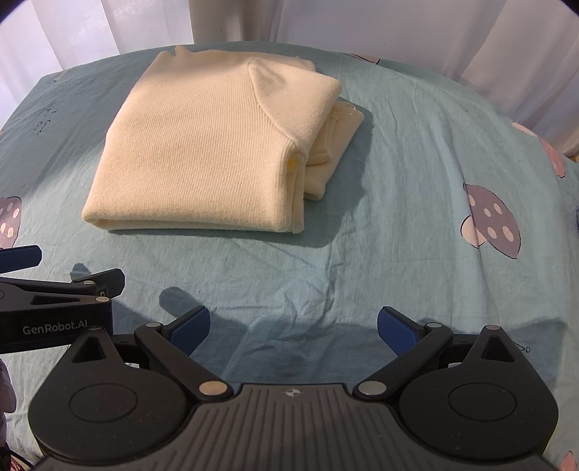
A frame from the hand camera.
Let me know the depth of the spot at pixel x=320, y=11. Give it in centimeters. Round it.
36
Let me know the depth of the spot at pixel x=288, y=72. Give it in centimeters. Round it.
25
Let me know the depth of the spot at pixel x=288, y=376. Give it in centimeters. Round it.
17
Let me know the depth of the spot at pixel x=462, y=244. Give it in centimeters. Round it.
22
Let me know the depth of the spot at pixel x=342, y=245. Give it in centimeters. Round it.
22
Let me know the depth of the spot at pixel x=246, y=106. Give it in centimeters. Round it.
21
